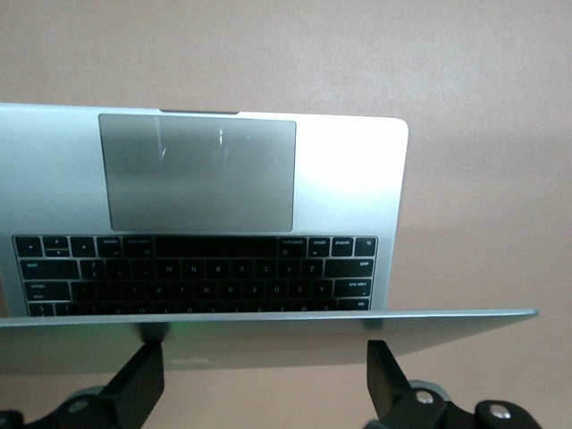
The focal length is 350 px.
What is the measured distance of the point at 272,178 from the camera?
0.257m

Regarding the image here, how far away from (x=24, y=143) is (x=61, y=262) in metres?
0.088

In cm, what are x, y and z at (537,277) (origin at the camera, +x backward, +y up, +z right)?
(-31.3, -5.4, 22.7)

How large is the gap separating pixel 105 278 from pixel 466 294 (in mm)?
305

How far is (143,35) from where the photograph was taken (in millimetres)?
227

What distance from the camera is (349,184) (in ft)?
0.871

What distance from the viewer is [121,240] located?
0.850 ft

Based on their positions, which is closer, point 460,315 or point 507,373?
point 460,315

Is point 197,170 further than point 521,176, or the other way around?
point 521,176

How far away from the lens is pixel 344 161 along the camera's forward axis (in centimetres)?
26.0

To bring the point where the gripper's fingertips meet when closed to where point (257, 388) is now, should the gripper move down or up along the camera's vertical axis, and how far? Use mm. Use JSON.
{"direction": "down", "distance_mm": 93}

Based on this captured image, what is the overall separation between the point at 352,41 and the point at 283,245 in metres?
0.156

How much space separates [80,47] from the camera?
0.225 meters

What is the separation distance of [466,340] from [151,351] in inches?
11.67

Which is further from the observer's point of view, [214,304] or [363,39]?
[214,304]

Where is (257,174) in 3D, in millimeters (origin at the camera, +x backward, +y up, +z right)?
(-256, 32, -23)

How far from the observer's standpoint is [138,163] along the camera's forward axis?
24.4cm

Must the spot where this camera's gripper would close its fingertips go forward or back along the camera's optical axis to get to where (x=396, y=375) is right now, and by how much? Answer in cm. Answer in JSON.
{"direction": "back", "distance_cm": 4.6}

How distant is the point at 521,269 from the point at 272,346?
10.12 inches

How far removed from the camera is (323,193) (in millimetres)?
265

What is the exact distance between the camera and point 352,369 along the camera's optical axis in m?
0.319

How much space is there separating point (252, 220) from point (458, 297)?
19.9 cm

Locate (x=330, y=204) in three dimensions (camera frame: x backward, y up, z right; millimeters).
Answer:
(-268, 11, 32)

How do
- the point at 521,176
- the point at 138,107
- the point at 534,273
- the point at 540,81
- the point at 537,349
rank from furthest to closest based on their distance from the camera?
the point at 537,349, the point at 534,273, the point at 521,176, the point at 540,81, the point at 138,107

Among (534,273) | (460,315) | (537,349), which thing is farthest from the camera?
(537,349)

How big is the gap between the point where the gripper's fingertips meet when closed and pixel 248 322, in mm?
44

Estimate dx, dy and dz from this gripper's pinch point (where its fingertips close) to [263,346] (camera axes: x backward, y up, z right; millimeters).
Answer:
(-8, -1, -2)
